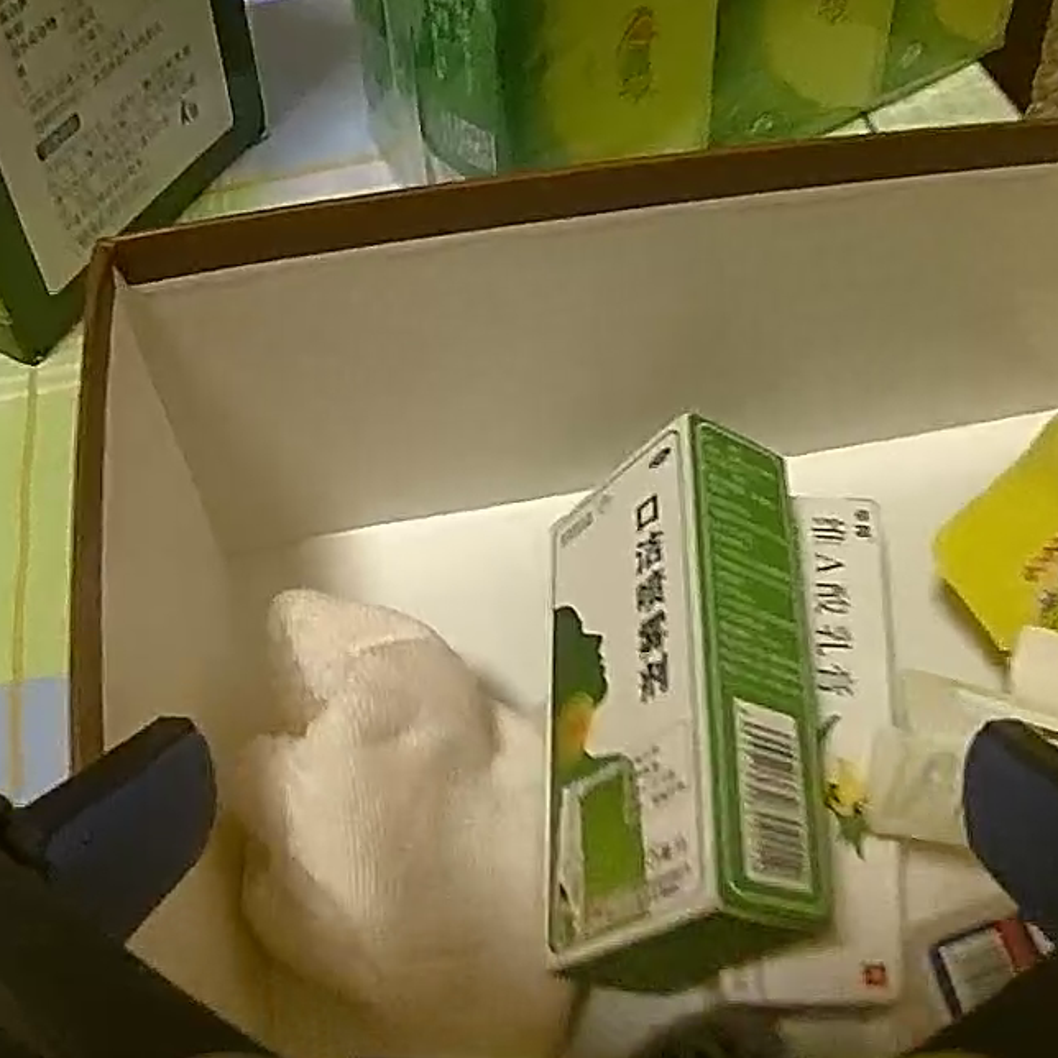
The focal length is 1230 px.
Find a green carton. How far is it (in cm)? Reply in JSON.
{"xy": [697, 694], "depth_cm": 22.8}
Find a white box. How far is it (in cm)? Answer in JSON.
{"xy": [705, 316], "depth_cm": 27.4}
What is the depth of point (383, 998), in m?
0.23
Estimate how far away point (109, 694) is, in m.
0.18
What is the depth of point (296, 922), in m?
0.23
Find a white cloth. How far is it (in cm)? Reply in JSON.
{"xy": [393, 809], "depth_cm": 22.9}
